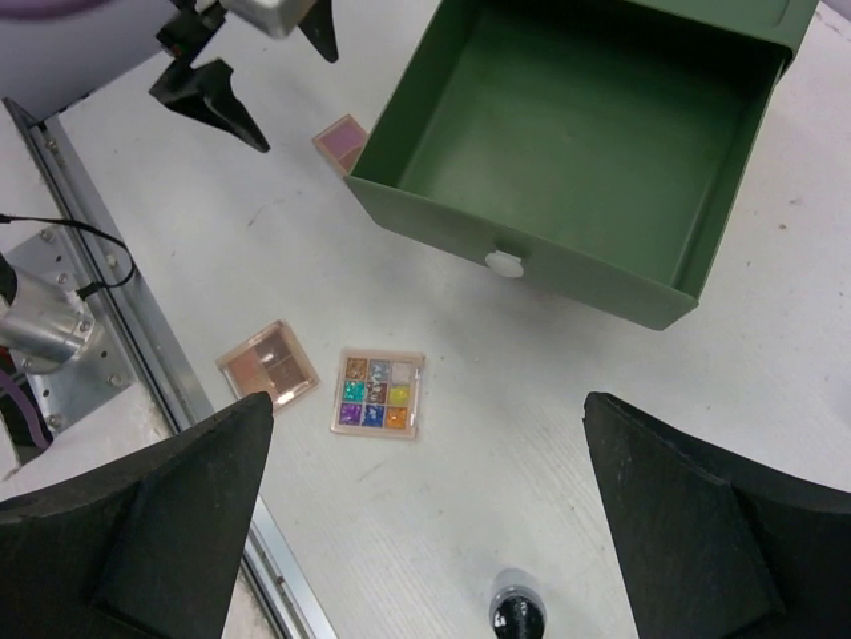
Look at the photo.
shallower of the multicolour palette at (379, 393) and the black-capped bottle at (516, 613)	black-capped bottle
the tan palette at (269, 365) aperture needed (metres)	0.07
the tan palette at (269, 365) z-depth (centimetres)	45
